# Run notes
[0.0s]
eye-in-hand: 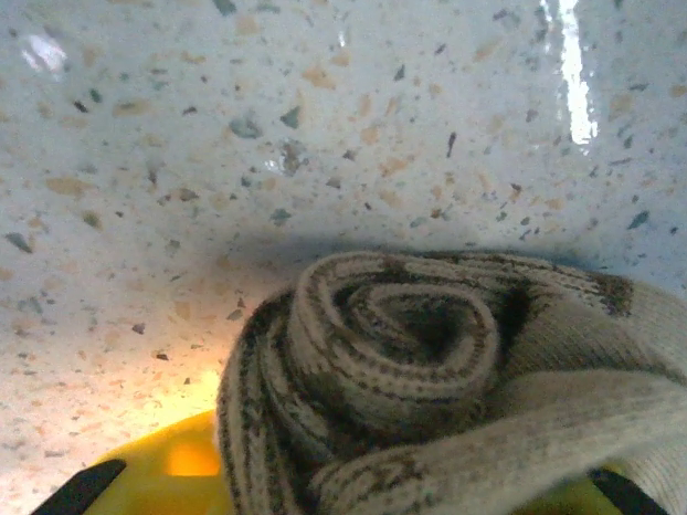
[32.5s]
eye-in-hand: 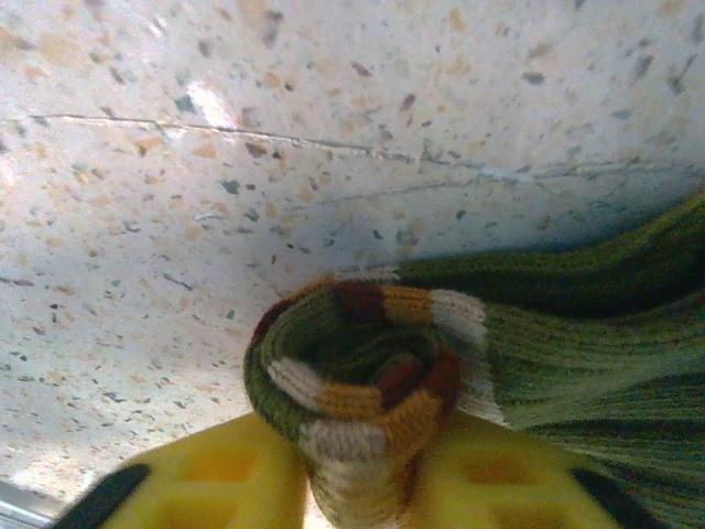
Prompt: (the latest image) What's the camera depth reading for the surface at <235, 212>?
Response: It's roughly 73 mm from the lens.

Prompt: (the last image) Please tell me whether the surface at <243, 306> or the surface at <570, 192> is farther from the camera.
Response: The surface at <243, 306> lies farther out.

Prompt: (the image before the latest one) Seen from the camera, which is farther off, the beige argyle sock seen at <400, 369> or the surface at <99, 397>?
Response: Farther: the surface at <99, 397>

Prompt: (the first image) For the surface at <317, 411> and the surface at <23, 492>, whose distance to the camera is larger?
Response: That would be the surface at <23, 492>.

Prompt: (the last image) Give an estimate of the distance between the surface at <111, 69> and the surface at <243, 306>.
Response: 48 mm

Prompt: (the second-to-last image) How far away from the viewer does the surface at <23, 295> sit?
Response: That's 67 mm.

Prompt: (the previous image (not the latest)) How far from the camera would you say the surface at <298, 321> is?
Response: Estimated at 63 mm.

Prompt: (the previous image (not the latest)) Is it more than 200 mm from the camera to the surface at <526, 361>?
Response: no

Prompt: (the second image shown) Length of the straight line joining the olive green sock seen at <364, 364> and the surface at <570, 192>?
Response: Best guess: 47 mm.

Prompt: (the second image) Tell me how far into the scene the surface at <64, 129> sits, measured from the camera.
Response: About 64 mm from the camera.

